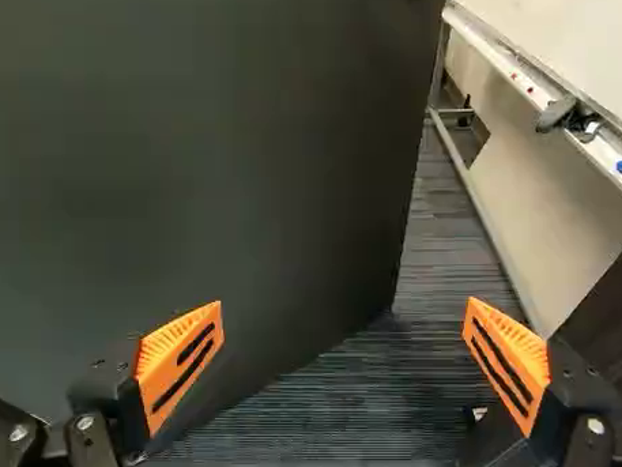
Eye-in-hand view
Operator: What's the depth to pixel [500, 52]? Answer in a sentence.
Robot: Along the camera's viewing axis, pixel [500, 52] is 1121 mm out.
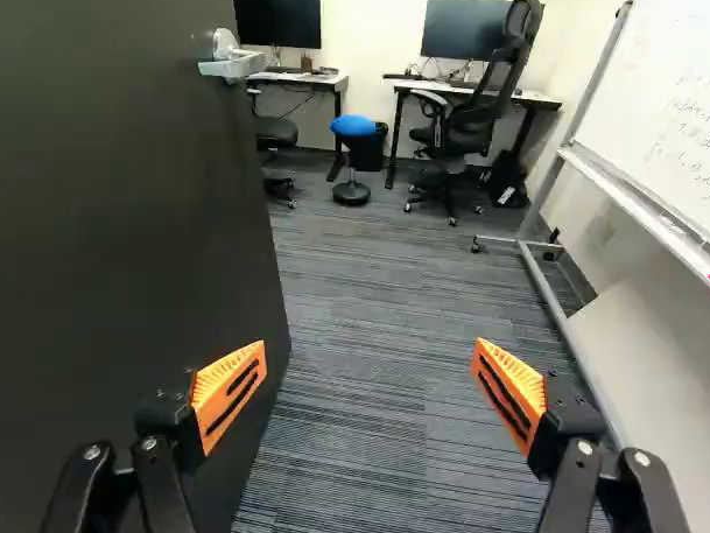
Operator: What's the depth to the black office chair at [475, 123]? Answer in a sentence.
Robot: Along the camera's viewing axis, the black office chair at [475, 123] is 1822 mm out.
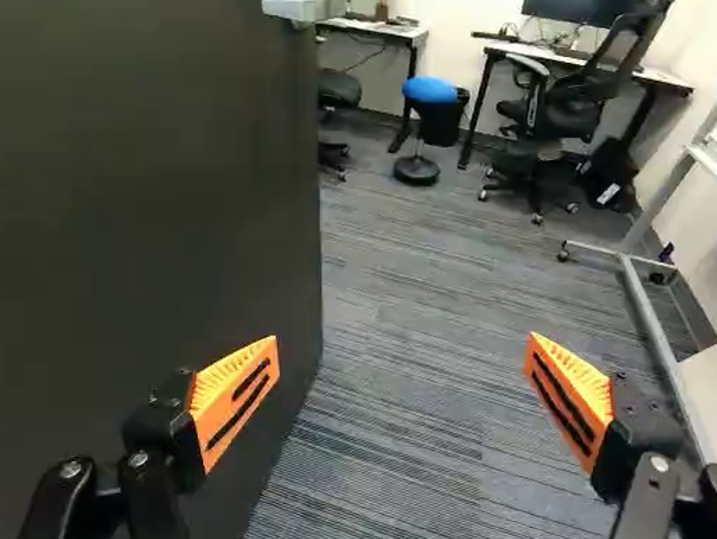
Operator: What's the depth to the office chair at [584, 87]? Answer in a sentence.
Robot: Along the camera's viewing axis, the office chair at [584, 87] is 1489 mm out.
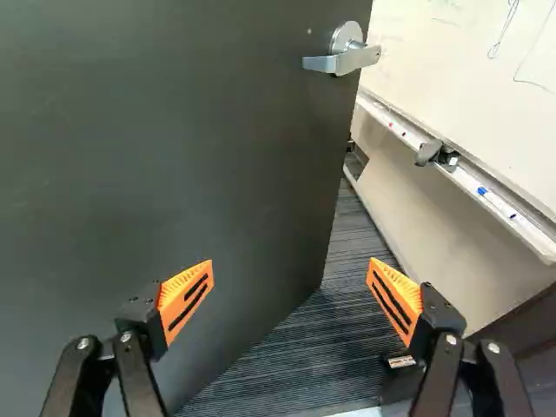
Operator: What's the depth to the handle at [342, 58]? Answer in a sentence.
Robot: Along the camera's viewing axis, the handle at [342, 58] is 327 mm out.
